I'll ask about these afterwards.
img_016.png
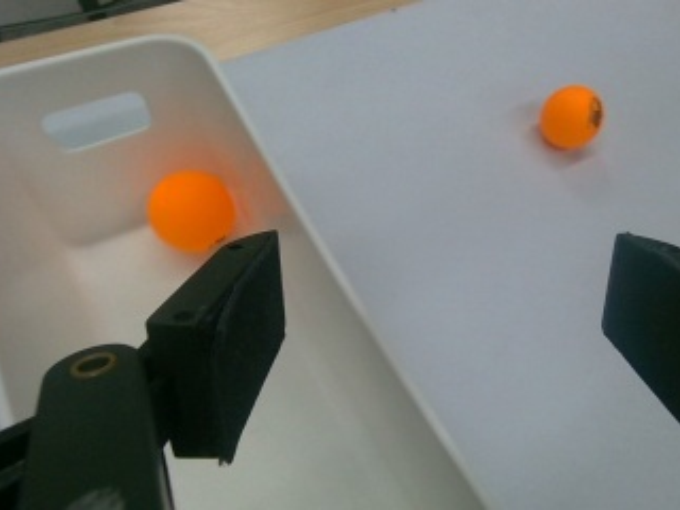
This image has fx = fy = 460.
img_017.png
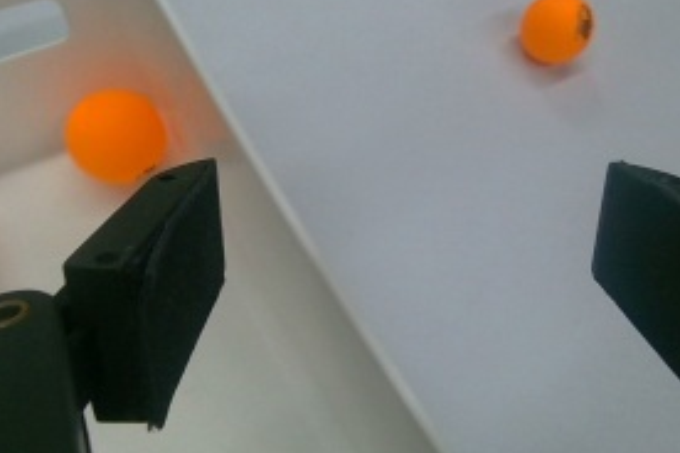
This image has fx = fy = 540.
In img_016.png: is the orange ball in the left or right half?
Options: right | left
left
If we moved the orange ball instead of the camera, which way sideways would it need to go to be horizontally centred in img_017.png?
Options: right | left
right
